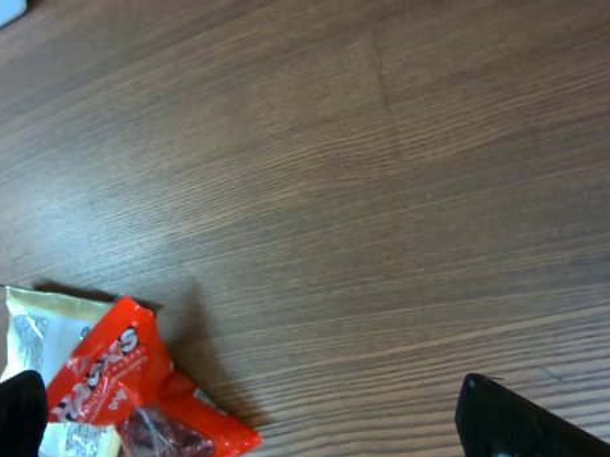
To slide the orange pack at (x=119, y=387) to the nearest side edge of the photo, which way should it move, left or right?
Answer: left
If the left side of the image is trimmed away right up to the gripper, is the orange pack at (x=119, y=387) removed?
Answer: yes
